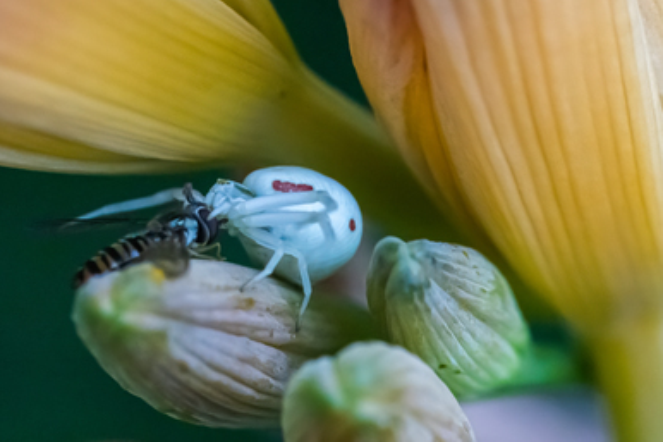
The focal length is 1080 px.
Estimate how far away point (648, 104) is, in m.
0.06
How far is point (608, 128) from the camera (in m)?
0.06
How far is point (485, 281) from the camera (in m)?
0.07
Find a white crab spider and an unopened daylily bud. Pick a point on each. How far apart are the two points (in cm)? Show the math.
White crab spider: at (275, 222), depth: about 7.0 cm
Unopened daylily bud: at (206, 339), depth: about 6.0 cm
Difference in the image plane: about 0.7 cm
Depth difference = 7.0 - 6.0 = 1.0 cm
Distance = sqrt(difference in the image plane^2 + depth difference^2) = sqrt(0.7^2 + 1.0^2) = 1.2 cm
